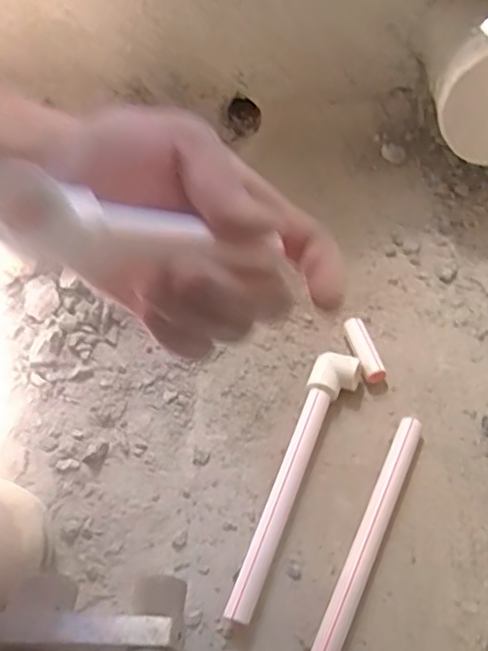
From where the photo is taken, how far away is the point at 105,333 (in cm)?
62.8

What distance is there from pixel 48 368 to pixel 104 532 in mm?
167

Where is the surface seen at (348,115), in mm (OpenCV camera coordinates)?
(125, -242, 747)

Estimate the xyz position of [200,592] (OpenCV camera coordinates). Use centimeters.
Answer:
(-3.3, 20.8, 47.3)

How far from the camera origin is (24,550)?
472 millimetres

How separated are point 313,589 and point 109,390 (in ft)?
0.855

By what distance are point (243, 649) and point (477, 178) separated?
54.7 cm

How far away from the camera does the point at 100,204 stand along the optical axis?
0.268 meters

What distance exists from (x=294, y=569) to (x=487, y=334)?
0.288 m

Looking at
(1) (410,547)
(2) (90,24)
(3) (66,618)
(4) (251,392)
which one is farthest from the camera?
(2) (90,24)

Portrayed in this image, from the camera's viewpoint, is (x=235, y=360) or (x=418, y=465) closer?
(x=418, y=465)

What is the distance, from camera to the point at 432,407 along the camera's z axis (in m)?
0.548

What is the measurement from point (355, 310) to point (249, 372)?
0.125 meters

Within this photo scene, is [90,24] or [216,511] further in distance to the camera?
[90,24]

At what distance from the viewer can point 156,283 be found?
280 millimetres

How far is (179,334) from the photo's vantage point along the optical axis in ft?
0.978

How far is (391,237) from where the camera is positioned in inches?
26.47

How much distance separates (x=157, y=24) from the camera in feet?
2.343

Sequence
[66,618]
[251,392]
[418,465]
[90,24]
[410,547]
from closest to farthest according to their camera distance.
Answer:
[66,618], [410,547], [418,465], [251,392], [90,24]

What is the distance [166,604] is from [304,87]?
1.878 feet

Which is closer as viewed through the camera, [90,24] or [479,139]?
[479,139]

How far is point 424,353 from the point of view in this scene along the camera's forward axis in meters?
0.585

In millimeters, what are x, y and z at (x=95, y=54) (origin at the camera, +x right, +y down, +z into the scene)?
(-154, -287, 734)
